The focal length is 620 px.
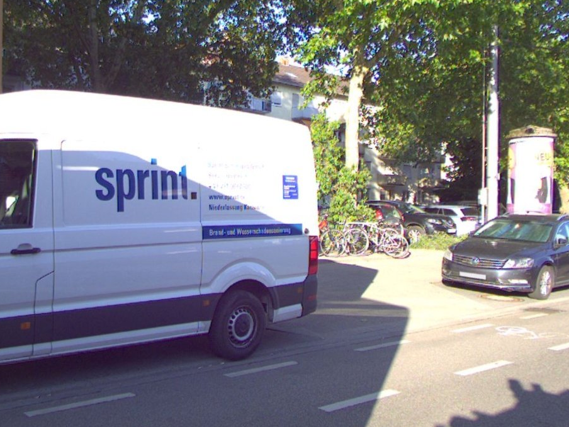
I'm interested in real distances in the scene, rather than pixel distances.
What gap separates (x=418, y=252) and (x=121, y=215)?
1344cm

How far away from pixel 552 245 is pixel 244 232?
801cm

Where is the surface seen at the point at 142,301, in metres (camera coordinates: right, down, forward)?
(-1.30, 0.78, 5.58)

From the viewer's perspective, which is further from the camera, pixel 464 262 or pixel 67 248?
pixel 464 262

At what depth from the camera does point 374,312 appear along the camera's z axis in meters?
9.52

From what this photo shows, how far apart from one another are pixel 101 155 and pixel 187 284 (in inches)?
58.6

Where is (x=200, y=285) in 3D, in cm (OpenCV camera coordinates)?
(-84, 68, 612)

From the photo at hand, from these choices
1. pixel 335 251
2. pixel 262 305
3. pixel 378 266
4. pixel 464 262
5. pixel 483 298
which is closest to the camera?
pixel 262 305

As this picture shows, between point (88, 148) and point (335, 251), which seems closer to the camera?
point (88, 148)

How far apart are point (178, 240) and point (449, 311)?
18.4 feet

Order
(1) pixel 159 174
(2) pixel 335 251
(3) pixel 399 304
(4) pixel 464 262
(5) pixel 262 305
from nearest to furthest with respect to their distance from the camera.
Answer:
(1) pixel 159 174, (5) pixel 262 305, (3) pixel 399 304, (4) pixel 464 262, (2) pixel 335 251

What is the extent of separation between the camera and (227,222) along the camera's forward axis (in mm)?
6338

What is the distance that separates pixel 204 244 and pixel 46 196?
5.65 ft

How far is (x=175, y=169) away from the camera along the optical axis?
19.2 ft

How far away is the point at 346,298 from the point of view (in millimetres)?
10455

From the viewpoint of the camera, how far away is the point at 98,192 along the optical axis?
208 inches

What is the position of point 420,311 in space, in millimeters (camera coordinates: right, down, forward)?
(1977, 1414, 9962)

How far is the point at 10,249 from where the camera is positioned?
185 inches

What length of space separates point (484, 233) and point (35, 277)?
33.6 ft

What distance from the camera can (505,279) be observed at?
12.0 meters

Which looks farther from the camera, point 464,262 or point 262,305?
point 464,262

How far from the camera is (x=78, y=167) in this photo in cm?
518

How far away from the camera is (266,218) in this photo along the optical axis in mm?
6749
